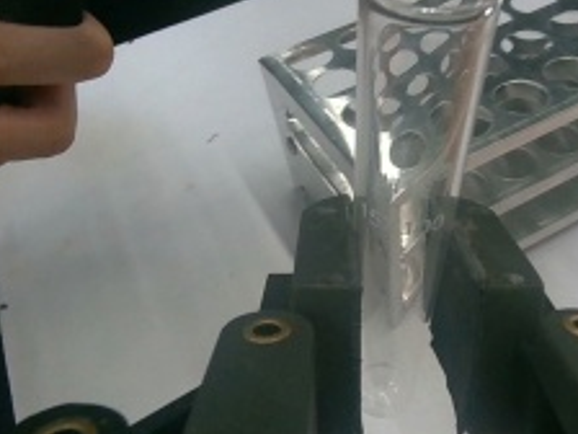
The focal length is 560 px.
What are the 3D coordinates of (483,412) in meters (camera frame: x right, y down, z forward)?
(0.028, 0.028, 0.078)

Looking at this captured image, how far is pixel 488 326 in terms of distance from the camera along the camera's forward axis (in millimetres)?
73

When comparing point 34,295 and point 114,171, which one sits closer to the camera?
point 34,295

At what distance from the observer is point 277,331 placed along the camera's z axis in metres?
0.074

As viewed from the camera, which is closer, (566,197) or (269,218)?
(566,197)

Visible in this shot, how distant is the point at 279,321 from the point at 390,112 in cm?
3.1

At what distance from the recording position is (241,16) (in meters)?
0.427

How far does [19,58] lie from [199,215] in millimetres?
126

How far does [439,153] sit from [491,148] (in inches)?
4.43

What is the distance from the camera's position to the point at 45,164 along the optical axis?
1.137 ft

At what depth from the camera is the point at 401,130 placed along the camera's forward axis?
0.073 metres

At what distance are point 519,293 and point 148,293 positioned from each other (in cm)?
21.2

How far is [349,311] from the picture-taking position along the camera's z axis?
0.076 meters

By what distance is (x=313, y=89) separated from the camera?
21.5 cm

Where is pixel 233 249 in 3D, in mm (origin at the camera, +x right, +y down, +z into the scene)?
(-25, 16, 268)

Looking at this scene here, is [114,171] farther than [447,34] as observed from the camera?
Yes

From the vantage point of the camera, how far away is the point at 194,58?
0.397 m
